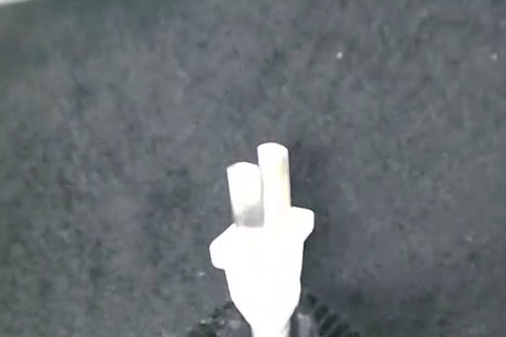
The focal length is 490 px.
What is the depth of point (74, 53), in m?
0.099
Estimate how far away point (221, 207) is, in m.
0.111
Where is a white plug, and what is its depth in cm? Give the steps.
Pixel: (258, 250)
Edge pixels: (210, 252), (300, 268)
Apparent size = √((300 - 210)² + (268 - 252)²) = 91 px
Actual size ≈ 2.0 cm
Depth = focal length × actual size / apparent size = 490 × 2.0 / 91 = 10.8 cm
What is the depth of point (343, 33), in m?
0.097
